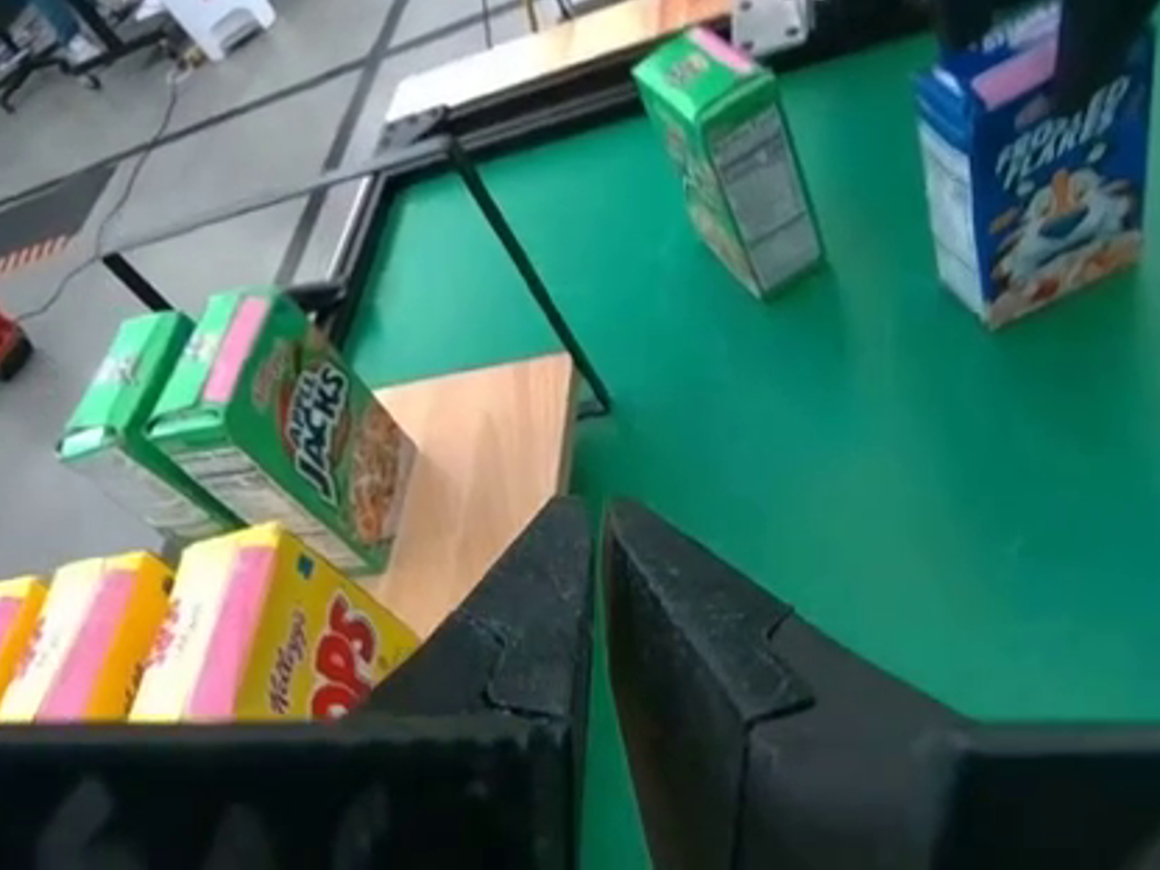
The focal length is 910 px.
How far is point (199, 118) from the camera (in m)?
3.473
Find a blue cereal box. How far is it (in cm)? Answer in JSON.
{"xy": [1035, 171], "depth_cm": 34.4}
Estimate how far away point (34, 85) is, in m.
4.860
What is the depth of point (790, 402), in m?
0.430
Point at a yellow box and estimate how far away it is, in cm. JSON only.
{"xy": [73, 684], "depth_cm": 27.4}
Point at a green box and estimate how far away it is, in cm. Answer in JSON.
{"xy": [706, 87], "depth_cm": 40.6}
